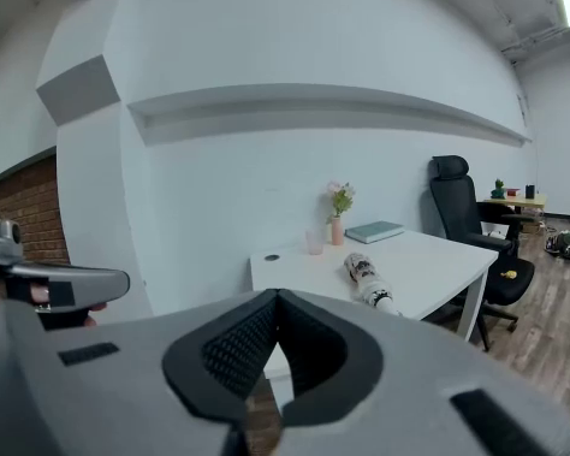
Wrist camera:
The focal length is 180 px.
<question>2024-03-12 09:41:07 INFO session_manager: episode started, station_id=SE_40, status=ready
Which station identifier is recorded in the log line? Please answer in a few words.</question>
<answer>SE_40</answer>
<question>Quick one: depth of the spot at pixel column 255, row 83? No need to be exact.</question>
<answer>~0.59 meters</answer>
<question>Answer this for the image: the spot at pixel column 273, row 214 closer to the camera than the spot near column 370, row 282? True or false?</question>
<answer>False</answer>
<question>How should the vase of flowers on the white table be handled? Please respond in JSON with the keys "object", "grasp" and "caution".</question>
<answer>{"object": "vase of flowers", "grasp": "hold the body of the vase gently from the sides", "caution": "keep it upright and avoid crushing the flowers"}</answer>
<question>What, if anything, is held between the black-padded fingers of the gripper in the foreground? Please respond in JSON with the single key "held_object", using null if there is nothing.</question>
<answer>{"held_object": null}</answer>
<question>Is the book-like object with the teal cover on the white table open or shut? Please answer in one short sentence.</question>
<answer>The book-like object is shut.</answer>
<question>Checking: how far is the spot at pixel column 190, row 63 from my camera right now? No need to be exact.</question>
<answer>~0.51 meters</answer>
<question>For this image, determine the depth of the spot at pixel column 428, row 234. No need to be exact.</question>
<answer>~1.12 meters</answer>
